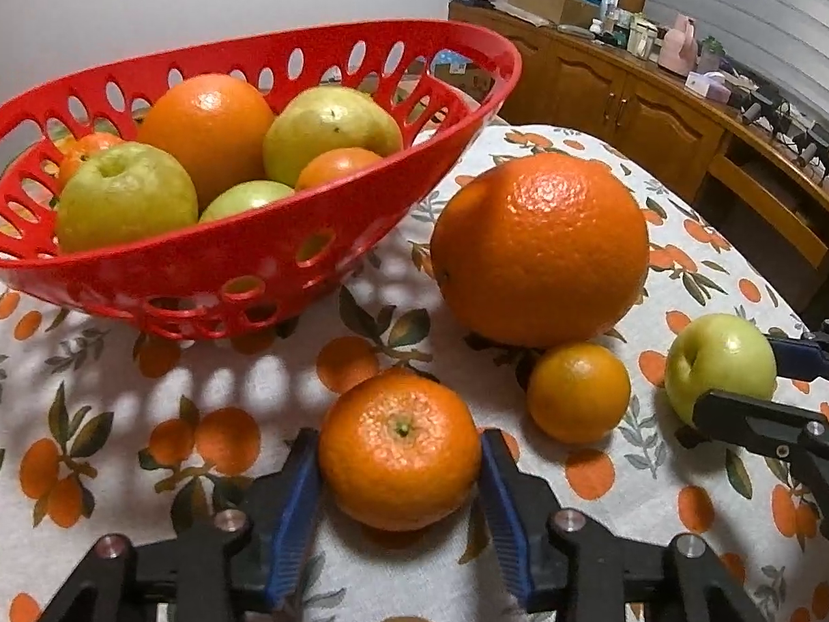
Where should a highlight box go to cover the small orange at pixel 578,394, left or right? Answer: Right.
Should the camera pan left to bring the small orange at pixel 578,394 to the centre of the shot? Answer: No.
